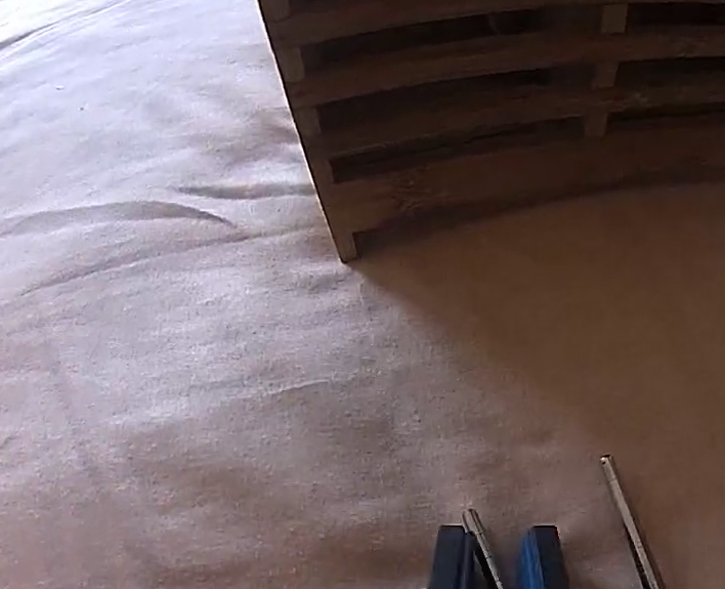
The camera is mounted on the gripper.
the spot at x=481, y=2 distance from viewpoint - 135 millimetres
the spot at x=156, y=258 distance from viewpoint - 210 millimetres
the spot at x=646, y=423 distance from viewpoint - 148 millimetres
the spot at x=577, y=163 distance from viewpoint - 182 millimetres
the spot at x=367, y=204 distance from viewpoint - 182 millimetres
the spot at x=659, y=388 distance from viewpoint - 152 millimetres
